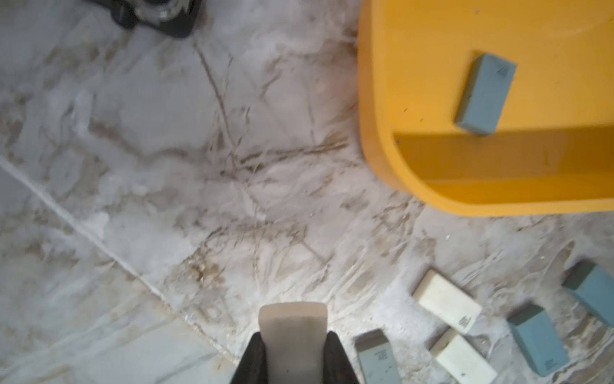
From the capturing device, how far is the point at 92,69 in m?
0.164

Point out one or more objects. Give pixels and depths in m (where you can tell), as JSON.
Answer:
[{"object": "white eraser", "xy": [292, 319], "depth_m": 0.088}, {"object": "storage box", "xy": [440, 192]}]

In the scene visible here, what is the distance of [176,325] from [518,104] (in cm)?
28.6

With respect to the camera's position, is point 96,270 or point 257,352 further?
point 96,270

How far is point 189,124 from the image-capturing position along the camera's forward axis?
168 mm

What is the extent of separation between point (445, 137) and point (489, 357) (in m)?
0.161

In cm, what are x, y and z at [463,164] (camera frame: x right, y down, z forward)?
(11.0, -1.7, 17.8)

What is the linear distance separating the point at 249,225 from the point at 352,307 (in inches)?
3.74

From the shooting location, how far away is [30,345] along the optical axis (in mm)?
163

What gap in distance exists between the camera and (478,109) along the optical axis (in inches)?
6.63

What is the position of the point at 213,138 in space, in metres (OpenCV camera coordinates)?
(-0.066, -0.035, 0.170)

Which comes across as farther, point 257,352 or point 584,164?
point 584,164

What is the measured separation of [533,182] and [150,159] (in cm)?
26.8

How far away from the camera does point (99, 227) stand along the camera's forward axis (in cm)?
16.5

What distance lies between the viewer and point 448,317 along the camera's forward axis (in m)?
0.173

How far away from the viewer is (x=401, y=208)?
0.179m

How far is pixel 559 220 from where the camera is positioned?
18.9cm
